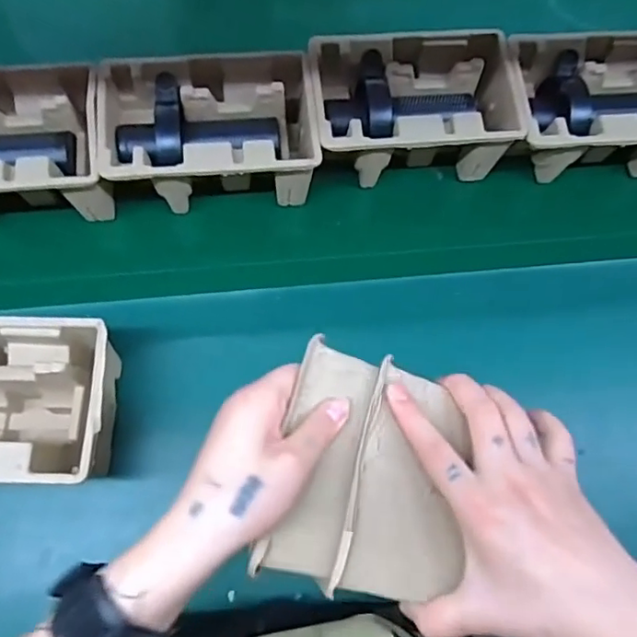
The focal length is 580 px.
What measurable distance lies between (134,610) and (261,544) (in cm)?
7.4

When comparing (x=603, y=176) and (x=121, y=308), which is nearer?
(x=121, y=308)

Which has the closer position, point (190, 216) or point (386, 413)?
point (386, 413)

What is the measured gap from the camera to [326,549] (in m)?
0.33

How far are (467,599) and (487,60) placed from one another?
57.0 centimetres

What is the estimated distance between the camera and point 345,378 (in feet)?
1.17

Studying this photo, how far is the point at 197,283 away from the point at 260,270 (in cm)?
8.5

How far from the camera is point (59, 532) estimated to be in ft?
1.90

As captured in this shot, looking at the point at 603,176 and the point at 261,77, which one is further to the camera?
the point at 603,176

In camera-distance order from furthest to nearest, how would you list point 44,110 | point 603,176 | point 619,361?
point 603,176, point 619,361, point 44,110

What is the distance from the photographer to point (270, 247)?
29.01 inches

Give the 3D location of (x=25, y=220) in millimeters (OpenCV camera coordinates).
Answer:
(-346, -116, 681)

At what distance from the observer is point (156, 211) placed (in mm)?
691

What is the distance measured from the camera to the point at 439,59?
66.0 cm

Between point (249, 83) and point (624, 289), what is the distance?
0.49 meters

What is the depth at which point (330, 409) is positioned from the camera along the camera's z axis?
0.34 m

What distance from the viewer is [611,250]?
78.3 cm

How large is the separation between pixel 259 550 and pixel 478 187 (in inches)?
22.16

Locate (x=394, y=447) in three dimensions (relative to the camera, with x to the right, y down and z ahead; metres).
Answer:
(0.045, 0.077, 0.343)

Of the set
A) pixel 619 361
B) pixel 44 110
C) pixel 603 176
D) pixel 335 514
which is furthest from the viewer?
pixel 603 176

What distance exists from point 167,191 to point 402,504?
17.88 inches

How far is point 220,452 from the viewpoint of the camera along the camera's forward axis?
1.000 ft

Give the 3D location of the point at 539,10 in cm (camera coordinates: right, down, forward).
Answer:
(43.5, -60.6, 113.4)
